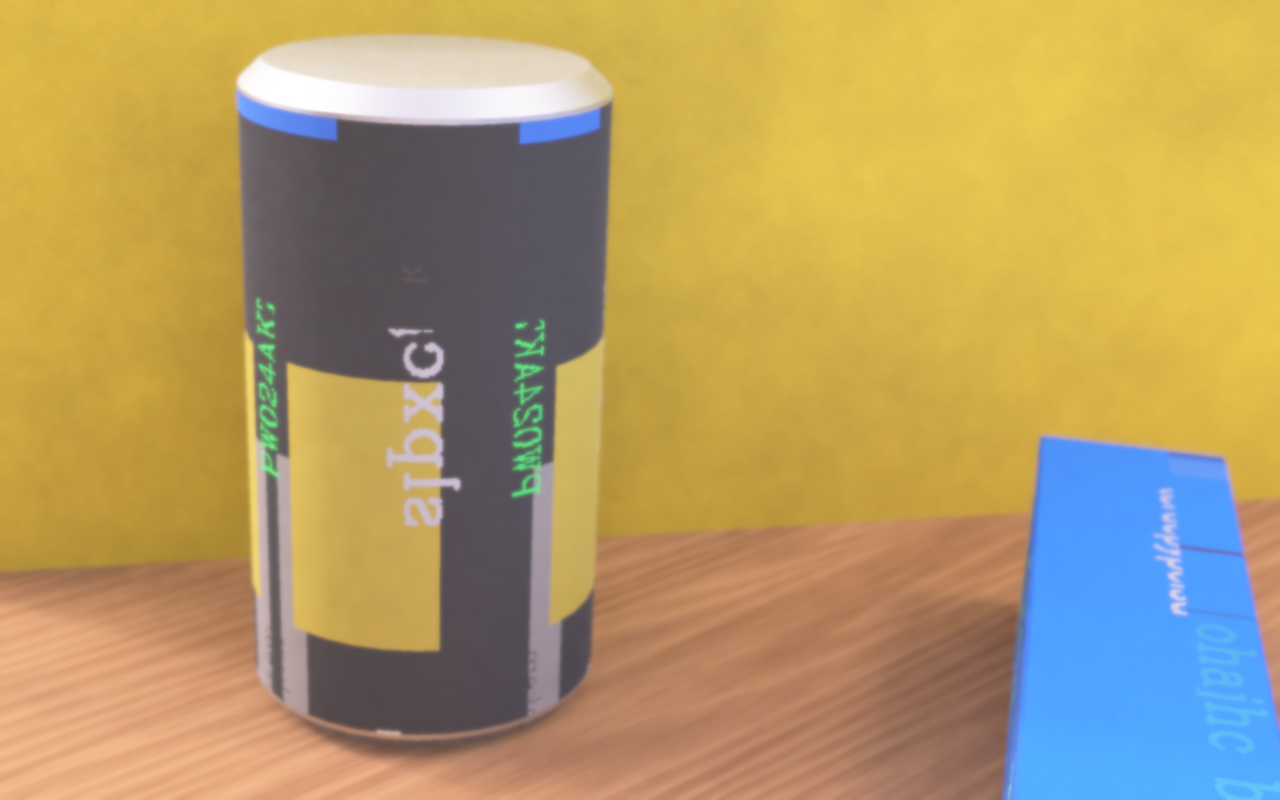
<question>How far back from the lens is the surface at (1159, 116)? (in centimeters) No need to be exact. Spell it out.</question>
<answer>Forty-two centimetres</answer>
<question>What distance is the can seen at (423, 378) from the camera at? (in centimeters) No need to be exact. Spell it out.</question>
<answer>Thirty-one centimetres</answer>
<question>What's the depth of the surface at (331, 625) in this frame? (in centimeters) No need to be exact. Spell it out.</question>
<answer>Thirty-two centimetres</answer>
<question>Say whether the surface at (42, 522) sits closer to the lens than the surface at (386, 721) does. Answer yes or no.</question>
<answer>No</answer>
<question>From the camera, how far is the surface at (1041, 624)? (in centimeters) No need to be exact. Spell it out.</question>
<answer>Thirty centimetres</answer>
